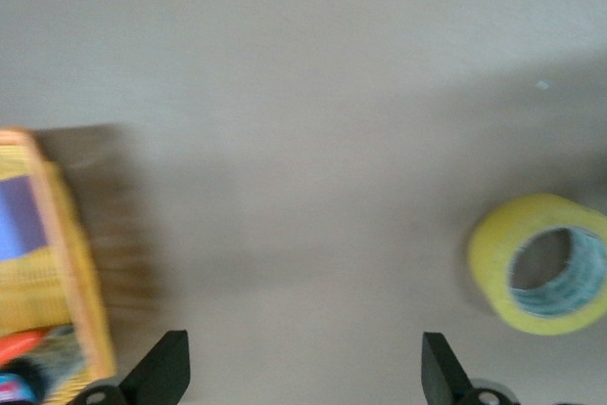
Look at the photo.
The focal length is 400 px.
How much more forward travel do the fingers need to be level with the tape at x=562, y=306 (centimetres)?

It's 16.2 centimetres.

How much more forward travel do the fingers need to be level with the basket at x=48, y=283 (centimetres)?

It's 20.8 centimetres.

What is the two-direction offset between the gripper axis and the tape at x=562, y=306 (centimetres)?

The in-plane displacement from the gripper axis to the tape at x=562, y=306 amounts to 20.4 centimetres to the right and 3.6 centimetres down.

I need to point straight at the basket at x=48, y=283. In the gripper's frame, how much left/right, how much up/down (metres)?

Shift 0.259 metres to the left and 0.030 metres down.

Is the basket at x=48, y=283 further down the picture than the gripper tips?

No.

